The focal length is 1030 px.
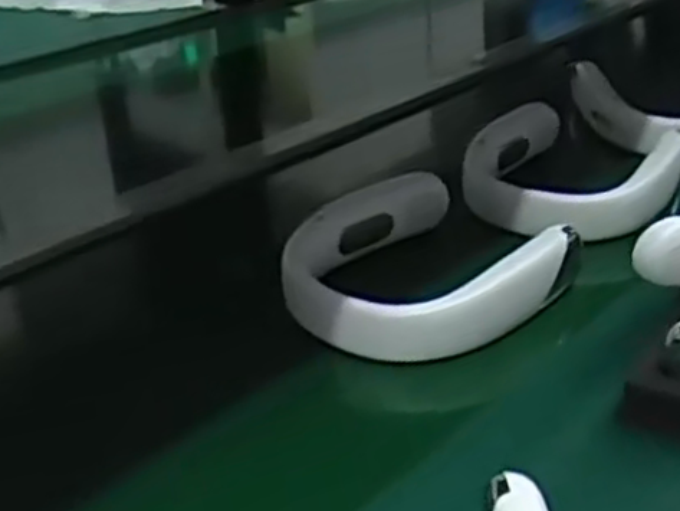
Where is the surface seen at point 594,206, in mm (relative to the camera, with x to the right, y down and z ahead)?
(216, -42, 852)

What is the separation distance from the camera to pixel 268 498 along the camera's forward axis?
611mm

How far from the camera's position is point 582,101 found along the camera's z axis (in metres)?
1.099

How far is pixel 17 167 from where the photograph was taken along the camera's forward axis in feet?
5.758

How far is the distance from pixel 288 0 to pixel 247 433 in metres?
1.125

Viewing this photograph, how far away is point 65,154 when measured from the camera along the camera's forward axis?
1823mm

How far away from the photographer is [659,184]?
899 millimetres

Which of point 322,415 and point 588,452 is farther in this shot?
point 322,415

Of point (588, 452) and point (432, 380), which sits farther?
point (432, 380)

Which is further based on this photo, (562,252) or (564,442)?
(562,252)

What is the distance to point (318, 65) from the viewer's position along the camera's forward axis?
2216 mm

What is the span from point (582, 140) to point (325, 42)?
1138 mm

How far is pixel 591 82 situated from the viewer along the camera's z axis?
1111mm

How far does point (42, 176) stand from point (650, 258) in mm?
1337

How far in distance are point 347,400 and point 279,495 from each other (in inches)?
4.43

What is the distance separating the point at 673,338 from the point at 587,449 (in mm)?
85

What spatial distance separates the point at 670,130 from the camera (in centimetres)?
94.0

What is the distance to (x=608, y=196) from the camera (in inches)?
33.79

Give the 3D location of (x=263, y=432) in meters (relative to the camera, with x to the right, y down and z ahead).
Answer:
(-0.047, 0.113, 0.669)

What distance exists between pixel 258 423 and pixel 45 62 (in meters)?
1.051

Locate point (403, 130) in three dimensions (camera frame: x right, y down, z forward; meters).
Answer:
(0.160, -0.309, 2.559)
